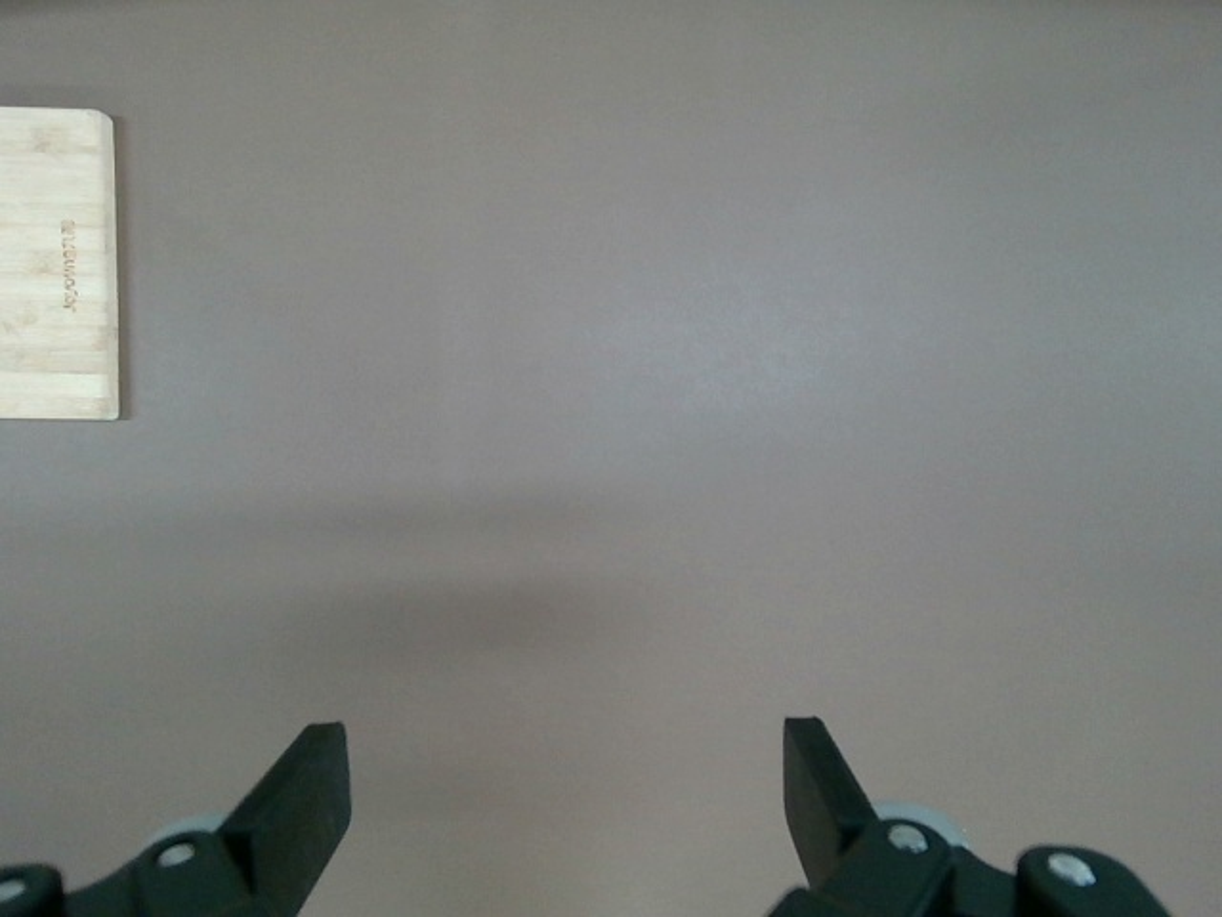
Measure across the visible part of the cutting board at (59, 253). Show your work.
Actual size ≈ 23.7 cm
Edges: (59, 109), (59, 417)
Size in the image = 417 - 109 = 308 px
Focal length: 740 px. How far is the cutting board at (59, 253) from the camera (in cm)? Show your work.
Distance = focal length × actual size / size in the image = 740 × 23.7 / 308 = 56.9 cm
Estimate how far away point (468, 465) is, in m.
0.60
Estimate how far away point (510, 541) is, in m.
0.60
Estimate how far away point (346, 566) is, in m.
0.60
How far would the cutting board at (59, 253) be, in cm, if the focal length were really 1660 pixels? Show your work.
Distance = focal length × actual size / size in the image = 1660 × 23.7 / 308 = 127.7 cm
